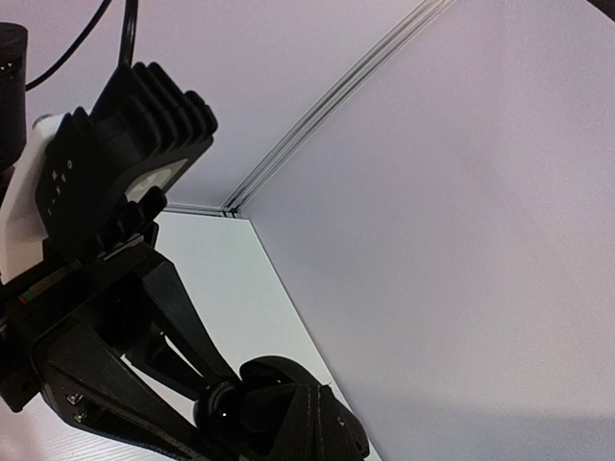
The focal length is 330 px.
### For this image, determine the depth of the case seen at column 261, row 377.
The case seen at column 261, row 377 appears at a camera distance of 10.7 centimeters.

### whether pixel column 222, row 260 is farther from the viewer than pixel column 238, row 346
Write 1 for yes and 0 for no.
1

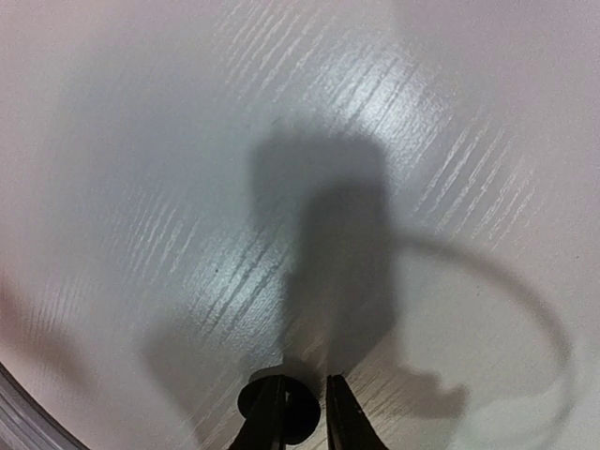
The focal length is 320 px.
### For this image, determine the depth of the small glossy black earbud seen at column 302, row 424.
The small glossy black earbud seen at column 302, row 424 appears at a camera distance of 9.4 centimeters.

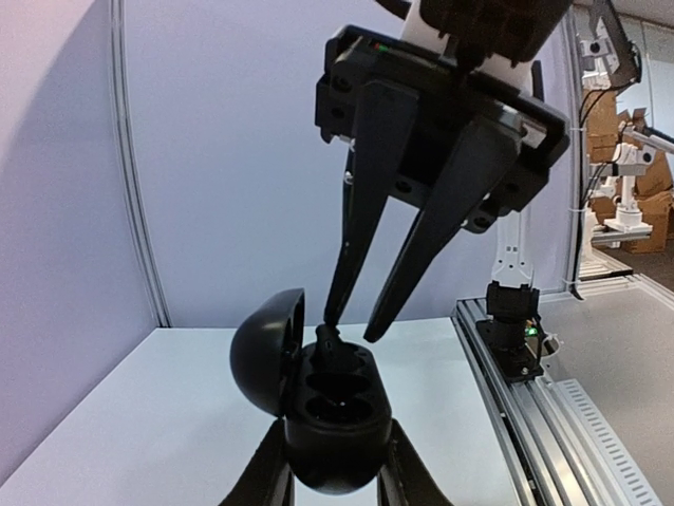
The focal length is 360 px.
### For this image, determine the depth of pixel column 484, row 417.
Pixel column 484, row 417 appears at a camera distance of 44.1 centimeters.

